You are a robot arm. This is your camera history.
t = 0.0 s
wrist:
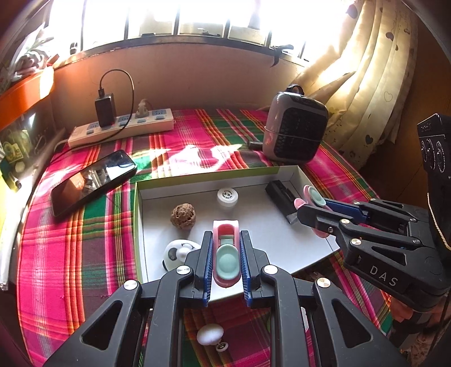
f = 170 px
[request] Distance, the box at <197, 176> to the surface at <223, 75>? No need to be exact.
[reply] I get 381 mm.
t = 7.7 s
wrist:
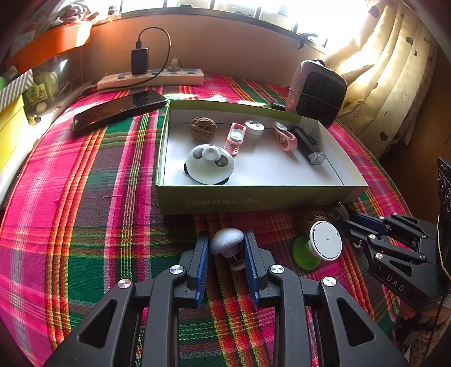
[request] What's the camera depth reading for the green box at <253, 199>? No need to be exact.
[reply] Approximately 135 mm.
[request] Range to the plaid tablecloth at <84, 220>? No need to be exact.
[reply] Its depth is about 113 mm.
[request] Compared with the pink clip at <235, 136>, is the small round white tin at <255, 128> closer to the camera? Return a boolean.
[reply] false
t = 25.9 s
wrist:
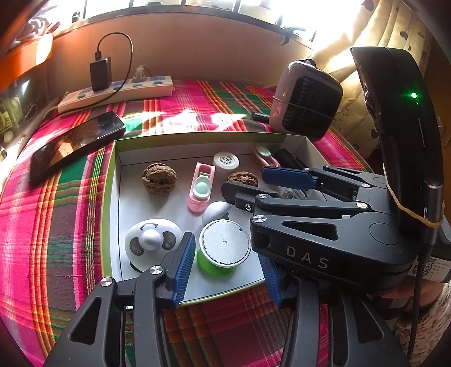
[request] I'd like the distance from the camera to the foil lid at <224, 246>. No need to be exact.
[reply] That's 105 mm.
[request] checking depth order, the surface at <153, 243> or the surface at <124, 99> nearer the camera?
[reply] The surface at <153, 243> is nearer.
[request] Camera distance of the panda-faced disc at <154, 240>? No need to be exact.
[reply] The depth is 106 mm.
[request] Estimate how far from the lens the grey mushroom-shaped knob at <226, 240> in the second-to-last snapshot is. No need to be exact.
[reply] About 107 mm.
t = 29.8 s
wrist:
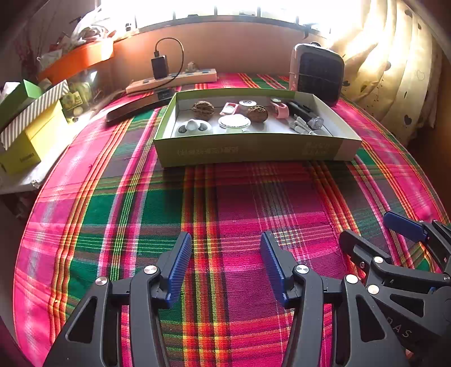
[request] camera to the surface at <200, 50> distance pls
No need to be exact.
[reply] Somewhere near 432 mm.
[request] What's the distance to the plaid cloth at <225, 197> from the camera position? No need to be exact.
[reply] That's 152 mm.
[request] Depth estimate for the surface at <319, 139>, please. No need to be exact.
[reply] I'd say 157 mm.
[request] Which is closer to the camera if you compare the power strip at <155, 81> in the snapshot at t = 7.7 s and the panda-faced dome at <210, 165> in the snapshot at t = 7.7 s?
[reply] The panda-faced dome, it seems.
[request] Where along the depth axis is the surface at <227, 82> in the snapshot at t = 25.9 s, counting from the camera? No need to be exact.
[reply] About 421 mm.
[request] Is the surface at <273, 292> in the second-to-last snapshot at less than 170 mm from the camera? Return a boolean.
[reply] true
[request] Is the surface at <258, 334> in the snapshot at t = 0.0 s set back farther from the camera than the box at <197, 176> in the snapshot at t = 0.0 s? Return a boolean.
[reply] false
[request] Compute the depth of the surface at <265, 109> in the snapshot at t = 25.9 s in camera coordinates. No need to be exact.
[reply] Roughly 338 mm.
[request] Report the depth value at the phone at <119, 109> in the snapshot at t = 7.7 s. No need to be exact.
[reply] Roughly 208 mm from the viewpoint.
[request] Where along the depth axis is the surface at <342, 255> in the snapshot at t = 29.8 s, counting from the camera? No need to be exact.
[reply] It's 113 mm away.
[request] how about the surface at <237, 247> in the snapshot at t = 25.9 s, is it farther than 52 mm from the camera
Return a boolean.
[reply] true
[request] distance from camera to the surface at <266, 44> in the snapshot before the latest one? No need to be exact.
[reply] 357 mm.
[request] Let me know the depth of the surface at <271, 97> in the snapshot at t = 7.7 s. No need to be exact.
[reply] Roughly 388 mm.
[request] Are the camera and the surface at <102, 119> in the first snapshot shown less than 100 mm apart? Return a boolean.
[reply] false
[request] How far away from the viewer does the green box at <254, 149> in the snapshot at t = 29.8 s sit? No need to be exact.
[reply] Estimated at 166 mm.
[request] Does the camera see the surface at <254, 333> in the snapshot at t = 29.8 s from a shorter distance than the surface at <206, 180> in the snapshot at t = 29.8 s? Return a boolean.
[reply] true
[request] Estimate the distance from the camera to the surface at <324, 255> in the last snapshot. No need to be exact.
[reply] That's 115 mm.
